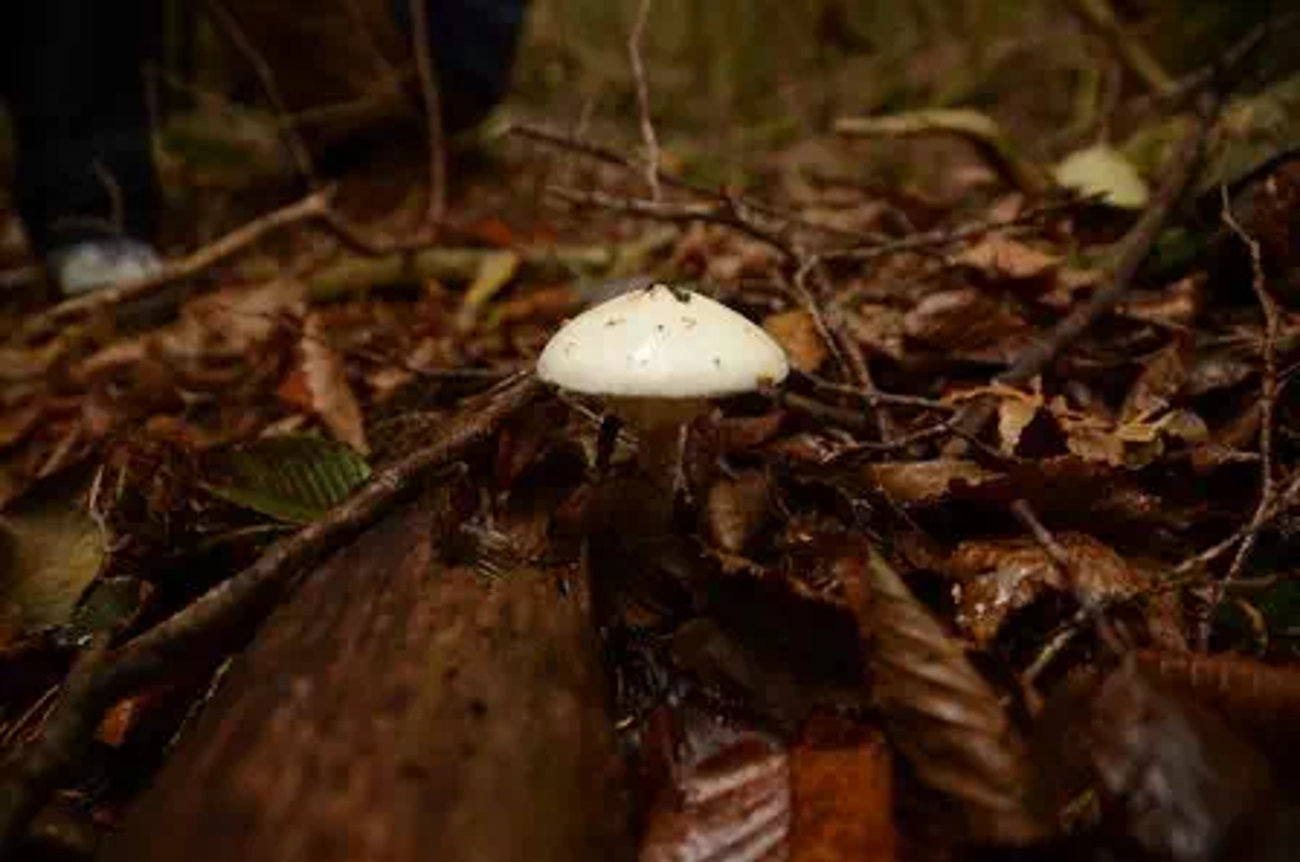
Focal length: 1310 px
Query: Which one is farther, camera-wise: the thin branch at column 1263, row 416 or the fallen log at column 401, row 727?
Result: thin branch
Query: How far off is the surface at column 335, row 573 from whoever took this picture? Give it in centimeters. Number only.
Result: 29.7
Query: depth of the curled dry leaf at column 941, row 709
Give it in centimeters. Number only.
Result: 26.2
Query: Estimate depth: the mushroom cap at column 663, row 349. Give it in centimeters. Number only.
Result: 29.3
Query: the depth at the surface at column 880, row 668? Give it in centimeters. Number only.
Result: 27.0
